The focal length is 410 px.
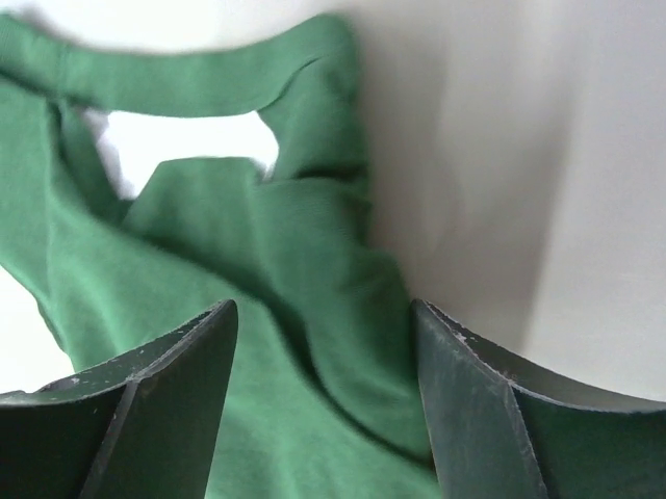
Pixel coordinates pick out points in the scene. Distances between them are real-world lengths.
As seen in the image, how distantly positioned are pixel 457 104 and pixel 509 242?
0.154 feet

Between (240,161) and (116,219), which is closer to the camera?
(240,161)

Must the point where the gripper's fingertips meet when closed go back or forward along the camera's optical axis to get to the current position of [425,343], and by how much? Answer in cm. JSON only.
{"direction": "back", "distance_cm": 2.1}

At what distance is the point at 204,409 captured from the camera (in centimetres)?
10.9

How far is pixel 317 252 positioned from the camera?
0.134 metres

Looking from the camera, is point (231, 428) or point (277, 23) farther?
point (231, 428)

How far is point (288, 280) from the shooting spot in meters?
0.144

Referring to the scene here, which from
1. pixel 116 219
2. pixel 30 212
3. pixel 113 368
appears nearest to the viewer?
pixel 113 368

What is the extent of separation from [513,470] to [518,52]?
110 mm

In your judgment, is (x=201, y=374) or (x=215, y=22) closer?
(x=201, y=374)

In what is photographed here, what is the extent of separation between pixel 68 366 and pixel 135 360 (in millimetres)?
191

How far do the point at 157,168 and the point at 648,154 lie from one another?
16.6 cm

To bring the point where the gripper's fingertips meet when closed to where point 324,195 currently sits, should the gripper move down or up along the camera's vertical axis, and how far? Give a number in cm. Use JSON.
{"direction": "up", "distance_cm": 3.8}

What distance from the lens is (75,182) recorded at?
0.176 metres

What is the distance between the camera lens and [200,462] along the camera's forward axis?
0.106 metres

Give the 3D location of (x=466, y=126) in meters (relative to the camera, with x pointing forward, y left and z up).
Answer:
(0.128, -0.042, 0.040)

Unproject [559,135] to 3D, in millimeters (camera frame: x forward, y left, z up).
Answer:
(119, -67, 35)

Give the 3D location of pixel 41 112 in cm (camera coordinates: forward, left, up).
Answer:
(18.2, 13.2, 6.3)

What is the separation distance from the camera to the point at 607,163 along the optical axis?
116 mm

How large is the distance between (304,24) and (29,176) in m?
0.152

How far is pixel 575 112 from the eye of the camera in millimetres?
116

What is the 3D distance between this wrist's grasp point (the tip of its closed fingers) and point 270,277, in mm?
23

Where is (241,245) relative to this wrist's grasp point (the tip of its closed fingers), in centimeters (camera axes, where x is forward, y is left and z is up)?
(0.8, 3.1, 2.3)

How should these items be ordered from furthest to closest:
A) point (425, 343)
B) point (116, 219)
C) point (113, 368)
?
point (116, 219), point (425, 343), point (113, 368)

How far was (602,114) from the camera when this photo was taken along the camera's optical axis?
0.113m

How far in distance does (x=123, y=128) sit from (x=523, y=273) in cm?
17.1

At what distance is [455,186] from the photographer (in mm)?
134
